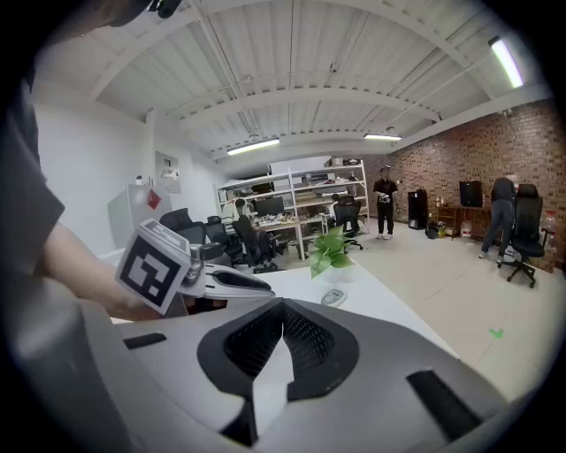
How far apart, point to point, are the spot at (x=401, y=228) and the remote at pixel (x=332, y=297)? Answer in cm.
About 433.4 cm.
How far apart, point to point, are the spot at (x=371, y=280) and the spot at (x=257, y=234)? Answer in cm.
About 151.3 cm.
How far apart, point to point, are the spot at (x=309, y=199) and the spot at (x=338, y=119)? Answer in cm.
About 213.5 cm.
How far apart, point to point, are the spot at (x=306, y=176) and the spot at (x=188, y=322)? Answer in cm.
About 372.5 cm.
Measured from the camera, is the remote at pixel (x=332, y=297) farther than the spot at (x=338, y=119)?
No.
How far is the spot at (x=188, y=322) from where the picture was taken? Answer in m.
About 0.059 m.
